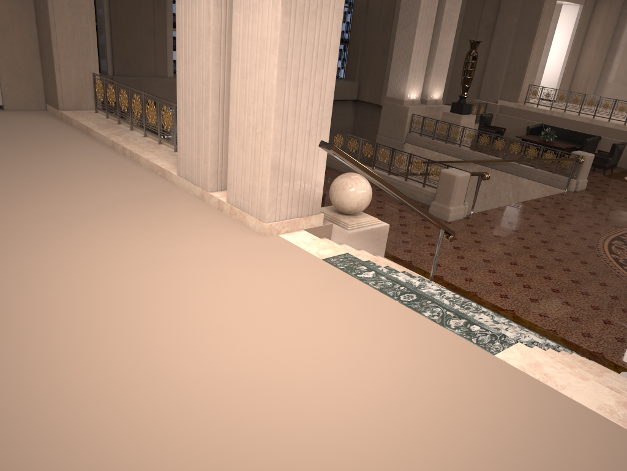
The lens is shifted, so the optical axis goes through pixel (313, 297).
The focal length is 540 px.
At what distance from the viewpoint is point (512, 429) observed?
3.01 m

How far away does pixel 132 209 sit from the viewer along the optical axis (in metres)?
5.48

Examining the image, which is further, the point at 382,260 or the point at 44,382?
the point at 382,260

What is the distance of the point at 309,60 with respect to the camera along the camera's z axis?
4.71m

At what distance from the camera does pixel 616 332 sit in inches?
249

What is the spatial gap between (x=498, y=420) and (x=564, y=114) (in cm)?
1616

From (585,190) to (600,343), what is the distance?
25.5 ft

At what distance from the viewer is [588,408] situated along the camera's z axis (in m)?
3.27

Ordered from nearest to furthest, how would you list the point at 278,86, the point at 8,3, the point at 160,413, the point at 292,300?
the point at 160,413 → the point at 292,300 → the point at 278,86 → the point at 8,3

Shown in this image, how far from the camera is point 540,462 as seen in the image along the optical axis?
9.19 ft

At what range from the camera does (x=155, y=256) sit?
4532 millimetres

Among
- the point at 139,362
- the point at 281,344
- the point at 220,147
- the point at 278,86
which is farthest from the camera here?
the point at 220,147

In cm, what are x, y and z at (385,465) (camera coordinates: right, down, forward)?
(35, 83, 266)

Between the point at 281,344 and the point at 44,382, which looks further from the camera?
the point at 281,344

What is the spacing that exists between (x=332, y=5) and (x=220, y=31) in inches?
46.7

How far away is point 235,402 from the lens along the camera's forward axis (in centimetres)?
297

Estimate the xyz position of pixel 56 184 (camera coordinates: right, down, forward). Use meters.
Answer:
(-2.83, -1.24, 5.92)

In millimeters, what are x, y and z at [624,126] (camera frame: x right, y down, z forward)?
(8814, -4830, 15271)

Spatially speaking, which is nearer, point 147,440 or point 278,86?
point 147,440

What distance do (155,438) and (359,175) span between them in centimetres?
432

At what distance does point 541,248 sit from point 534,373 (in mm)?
5679

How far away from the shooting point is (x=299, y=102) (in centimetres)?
482

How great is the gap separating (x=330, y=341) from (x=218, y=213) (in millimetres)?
2572
